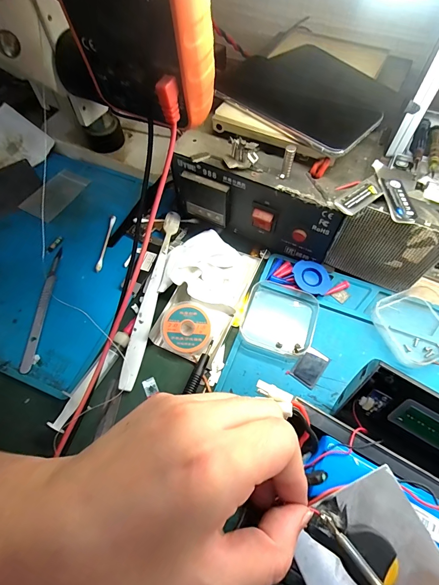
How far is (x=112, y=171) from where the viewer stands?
365 millimetres

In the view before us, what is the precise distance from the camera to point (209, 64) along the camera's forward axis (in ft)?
0.612

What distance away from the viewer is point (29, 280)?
304mm

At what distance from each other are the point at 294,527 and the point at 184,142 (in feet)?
0.941

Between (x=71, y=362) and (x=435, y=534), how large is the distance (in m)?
0.270

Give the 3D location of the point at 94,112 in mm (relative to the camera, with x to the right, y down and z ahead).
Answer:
(-125, -180, 310)

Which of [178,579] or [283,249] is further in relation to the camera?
[283,249]

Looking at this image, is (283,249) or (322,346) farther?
(283,249)

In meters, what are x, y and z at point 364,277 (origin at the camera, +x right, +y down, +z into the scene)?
(0.139, -0.014, 0.298)

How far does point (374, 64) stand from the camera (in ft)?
1.008

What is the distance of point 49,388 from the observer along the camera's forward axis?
0.848 ft

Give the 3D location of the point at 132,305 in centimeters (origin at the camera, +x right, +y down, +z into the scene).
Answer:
(-8.3, 1.2, 29.5)

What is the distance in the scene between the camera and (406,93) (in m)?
0.350

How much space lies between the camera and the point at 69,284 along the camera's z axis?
30.5 centimetres

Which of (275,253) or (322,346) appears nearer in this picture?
(322,346)

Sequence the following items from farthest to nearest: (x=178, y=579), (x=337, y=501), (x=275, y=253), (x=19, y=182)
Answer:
(x=19, y=182) → (x=275, y=253) → (x=337, y=501) → (x=178, y=579)

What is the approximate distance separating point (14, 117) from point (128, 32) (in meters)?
0.278

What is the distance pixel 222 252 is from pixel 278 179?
0.296 ft

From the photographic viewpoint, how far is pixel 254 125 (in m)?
0.261

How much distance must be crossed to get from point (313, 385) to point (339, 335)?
0.054 metres

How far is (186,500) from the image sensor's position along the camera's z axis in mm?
116

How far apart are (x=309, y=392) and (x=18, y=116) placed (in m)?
0.439

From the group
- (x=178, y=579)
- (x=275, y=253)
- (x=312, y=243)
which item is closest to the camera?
(x=178, y=579)
